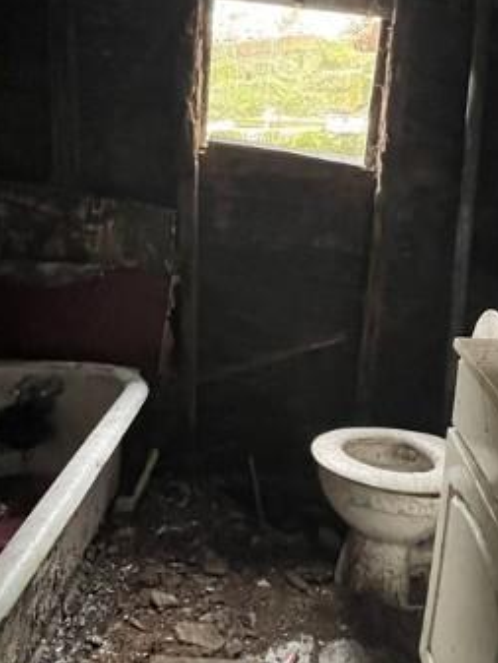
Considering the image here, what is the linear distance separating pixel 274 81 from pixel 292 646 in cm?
215

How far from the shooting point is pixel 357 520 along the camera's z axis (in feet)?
6.38

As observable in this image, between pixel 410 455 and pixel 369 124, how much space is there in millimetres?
1403

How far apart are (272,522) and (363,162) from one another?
61.9 inches

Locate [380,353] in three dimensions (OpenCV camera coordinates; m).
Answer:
(0.59, 0.09, 2.70)

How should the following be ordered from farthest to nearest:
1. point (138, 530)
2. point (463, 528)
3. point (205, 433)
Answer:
point (205, 433)
point (138, 530)
point (463, 528)

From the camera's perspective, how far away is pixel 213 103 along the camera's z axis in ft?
8.51

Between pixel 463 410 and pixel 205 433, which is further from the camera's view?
pixel 205 433

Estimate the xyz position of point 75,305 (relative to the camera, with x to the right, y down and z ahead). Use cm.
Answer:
(-71, -11, 256)

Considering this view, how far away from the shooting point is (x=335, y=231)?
2613 millimetres

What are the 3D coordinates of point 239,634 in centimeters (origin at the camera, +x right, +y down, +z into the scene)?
(-2, 93, 192)

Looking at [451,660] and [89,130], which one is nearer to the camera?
[451,660]

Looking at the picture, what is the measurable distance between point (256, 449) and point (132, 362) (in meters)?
0.71

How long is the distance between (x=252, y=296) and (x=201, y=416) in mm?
604

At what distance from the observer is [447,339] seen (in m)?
2.64

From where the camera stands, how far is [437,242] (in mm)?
2578

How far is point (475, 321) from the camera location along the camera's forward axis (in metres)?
2.61

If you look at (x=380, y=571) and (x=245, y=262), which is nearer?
(x=380, y=571)

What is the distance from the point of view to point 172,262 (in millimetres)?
2576

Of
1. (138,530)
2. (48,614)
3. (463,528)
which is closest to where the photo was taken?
(463,528)

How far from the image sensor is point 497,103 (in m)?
2.43

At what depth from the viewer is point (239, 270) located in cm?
268

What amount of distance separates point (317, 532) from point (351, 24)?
2108mm
